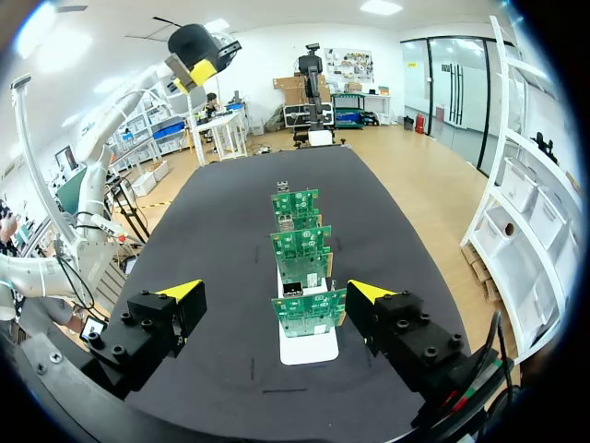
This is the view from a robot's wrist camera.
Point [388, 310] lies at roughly 6.1 cm from the camera.
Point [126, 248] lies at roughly 112.1 cm from the camera.
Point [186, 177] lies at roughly 269.0 cm from the camera.
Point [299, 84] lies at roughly 288.5 cm from the camera.
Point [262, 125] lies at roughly 357.6 cm from the camera.
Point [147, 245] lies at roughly 43.9 cm from the camera.
